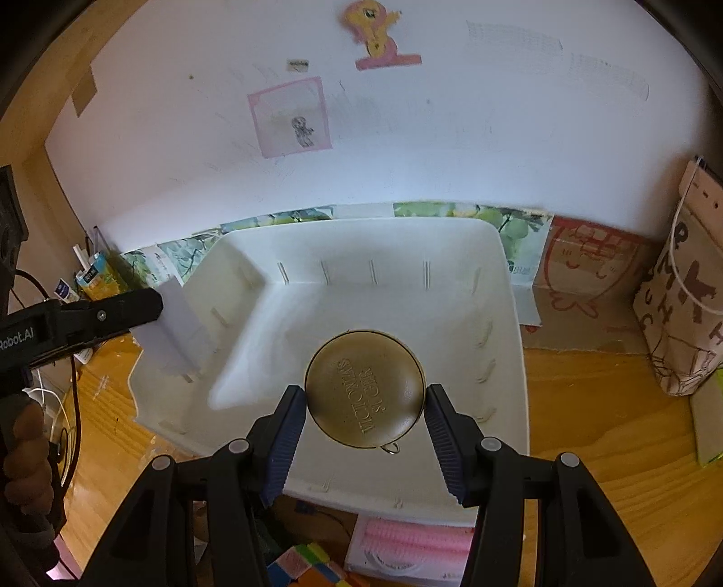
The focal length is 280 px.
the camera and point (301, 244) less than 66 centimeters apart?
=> Yes.
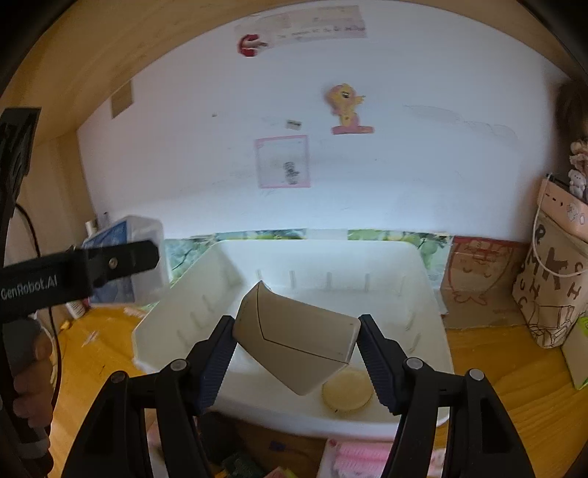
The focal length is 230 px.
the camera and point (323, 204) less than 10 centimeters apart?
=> No.
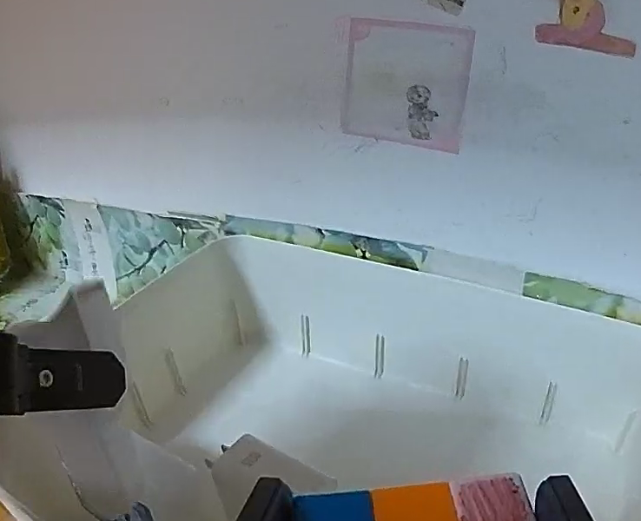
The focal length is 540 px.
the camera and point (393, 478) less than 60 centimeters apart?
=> Yes.
